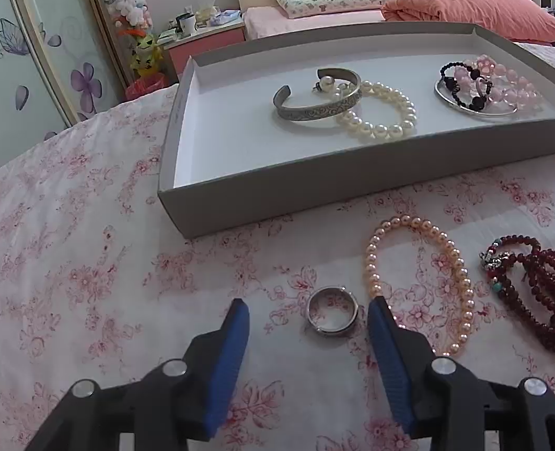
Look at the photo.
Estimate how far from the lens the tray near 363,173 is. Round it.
Approx. 15 cm.
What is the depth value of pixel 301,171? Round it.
Approx. 14 cm.
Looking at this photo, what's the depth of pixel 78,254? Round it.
Approx. 18 cm.
